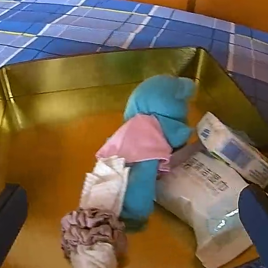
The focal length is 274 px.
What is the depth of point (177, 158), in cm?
24.1
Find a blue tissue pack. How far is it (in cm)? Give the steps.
Pixel: (235, 150)
Edge pixels: (226, 163), (245, 136)
Apparent size = √((245 - 226)² + (163 - 136)²) = 33 px
True size ≈ 2.7 cm
Depth = focal length · true size / apparent size = 274 · 2.7 / 33 = 22.4 cm
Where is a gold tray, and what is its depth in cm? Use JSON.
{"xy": [90, 82], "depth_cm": 36.3}
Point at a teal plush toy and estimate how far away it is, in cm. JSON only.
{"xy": [158, 104], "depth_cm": 26.4}
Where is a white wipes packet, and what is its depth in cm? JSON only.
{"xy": [208, 200], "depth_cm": 19.8}
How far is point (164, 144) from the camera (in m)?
0.237
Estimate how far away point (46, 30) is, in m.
0.500
